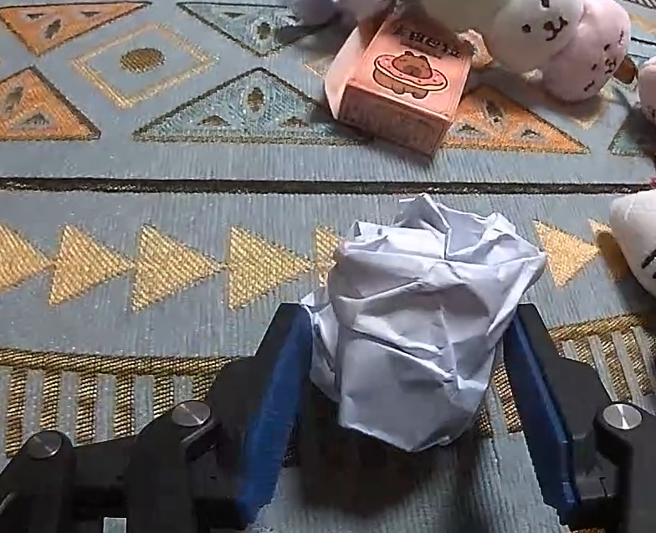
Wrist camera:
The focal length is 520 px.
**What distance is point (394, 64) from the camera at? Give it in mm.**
180 mm.

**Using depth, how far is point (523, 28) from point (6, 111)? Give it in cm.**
21.1 cm.

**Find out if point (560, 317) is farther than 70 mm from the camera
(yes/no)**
Yes.

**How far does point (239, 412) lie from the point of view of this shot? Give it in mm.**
86 mm.

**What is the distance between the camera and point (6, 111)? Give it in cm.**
16.6 cm.

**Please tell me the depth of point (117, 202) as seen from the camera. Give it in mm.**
156 mm.

